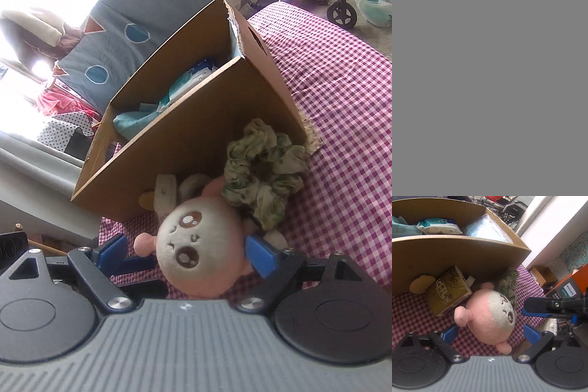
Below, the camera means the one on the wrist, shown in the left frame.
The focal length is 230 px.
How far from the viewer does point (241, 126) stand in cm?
22.7

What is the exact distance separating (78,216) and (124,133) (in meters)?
1.13

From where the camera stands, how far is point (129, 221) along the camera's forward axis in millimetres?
451

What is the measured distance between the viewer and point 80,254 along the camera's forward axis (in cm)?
9.6

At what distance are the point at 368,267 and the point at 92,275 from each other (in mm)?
203

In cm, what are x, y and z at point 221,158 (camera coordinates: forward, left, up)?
(27.6, -3.2, 4.7)

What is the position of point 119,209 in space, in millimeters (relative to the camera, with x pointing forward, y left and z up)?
(402, 142, -24)

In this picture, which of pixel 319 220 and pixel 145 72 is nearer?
pixel 319 220

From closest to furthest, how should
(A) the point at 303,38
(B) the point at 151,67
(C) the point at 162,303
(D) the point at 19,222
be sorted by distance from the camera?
1. (C) the point at 162,303
2. (A) the point at 303,38
3. (B) the point at 151,67
4. (D) the point at 19,222

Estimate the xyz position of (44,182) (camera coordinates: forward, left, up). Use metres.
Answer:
(1.197, 0.962, 0.079)

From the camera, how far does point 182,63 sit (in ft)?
1.40

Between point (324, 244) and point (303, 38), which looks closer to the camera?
point (324, 244)

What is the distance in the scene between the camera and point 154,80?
466 millimetres

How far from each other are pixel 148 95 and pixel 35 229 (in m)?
1.38

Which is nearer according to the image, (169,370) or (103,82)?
(169,370)

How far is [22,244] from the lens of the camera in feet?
0.65

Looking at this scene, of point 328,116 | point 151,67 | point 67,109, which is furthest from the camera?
point 67,109

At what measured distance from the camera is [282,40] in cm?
31.6

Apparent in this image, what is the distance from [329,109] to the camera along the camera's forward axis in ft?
0.71

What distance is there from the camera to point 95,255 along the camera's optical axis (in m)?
0.11

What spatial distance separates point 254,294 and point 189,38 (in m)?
0.47

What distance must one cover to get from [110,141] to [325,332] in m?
0.53

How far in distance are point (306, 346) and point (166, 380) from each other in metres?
0.03
